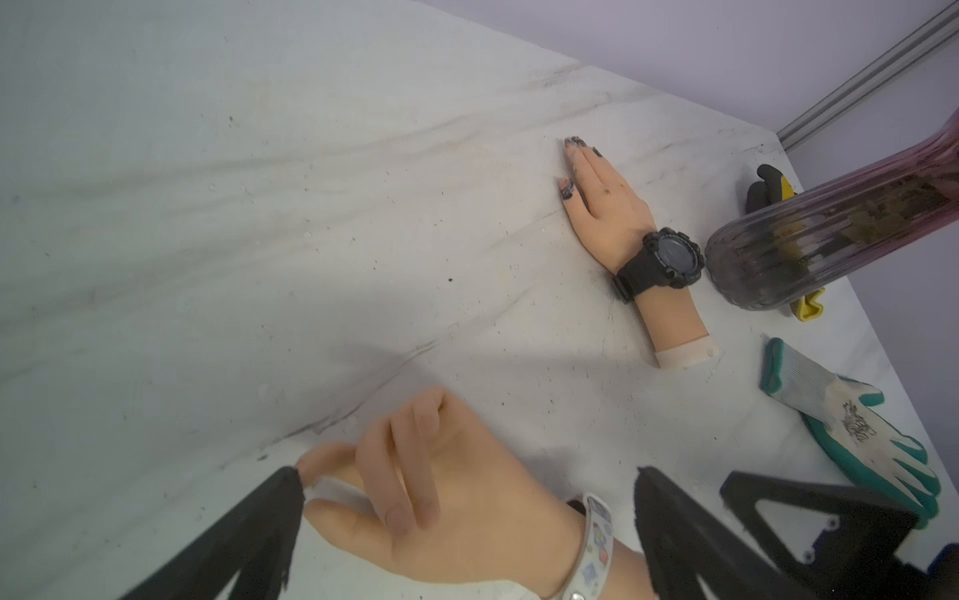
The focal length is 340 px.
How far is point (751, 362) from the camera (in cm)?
36.7
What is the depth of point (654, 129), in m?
0.47
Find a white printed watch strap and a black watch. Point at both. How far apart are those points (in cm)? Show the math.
White printed watch strap: at (587, 580), depth ≈ 18.1 cm
Black watch: at (667, 263), depth ≈ 28.4 cm
Offset in the image plane ≈ 19.8 cm
Depth offset = 28.4 − 18.1 = 10.3 cm
Straight-line distance = √(offset in the image plane² + depth offset²) = √(19.8² + 10.3²) = 22.3 cm
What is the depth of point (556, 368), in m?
0.28
